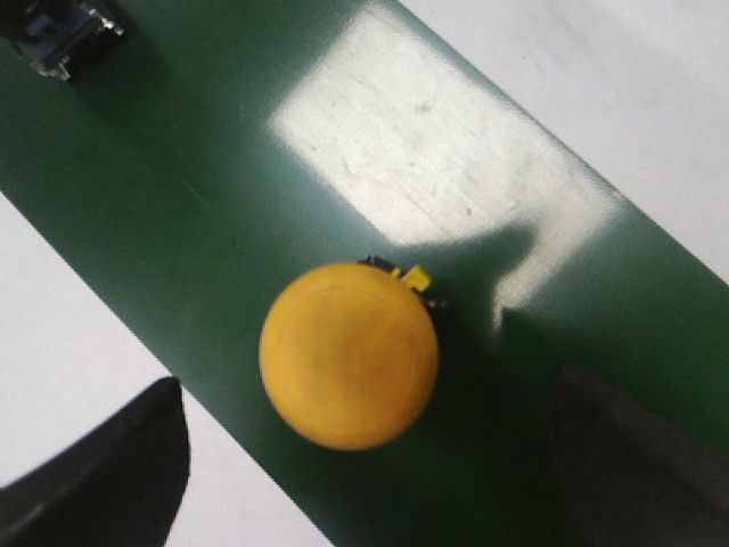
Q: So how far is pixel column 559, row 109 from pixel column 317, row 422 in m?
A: about 0.185 m
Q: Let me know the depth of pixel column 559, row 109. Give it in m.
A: about 0.240 m
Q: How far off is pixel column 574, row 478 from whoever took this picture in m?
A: about 0.107 m
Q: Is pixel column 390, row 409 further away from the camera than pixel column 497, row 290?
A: no
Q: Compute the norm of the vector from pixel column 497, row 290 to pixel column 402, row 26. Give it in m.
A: about 0.089 m
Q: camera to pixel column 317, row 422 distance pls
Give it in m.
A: about 0.113 m
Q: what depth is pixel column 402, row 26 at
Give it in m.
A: about 0.179 m
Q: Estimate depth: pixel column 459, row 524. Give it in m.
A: about 0.175 m
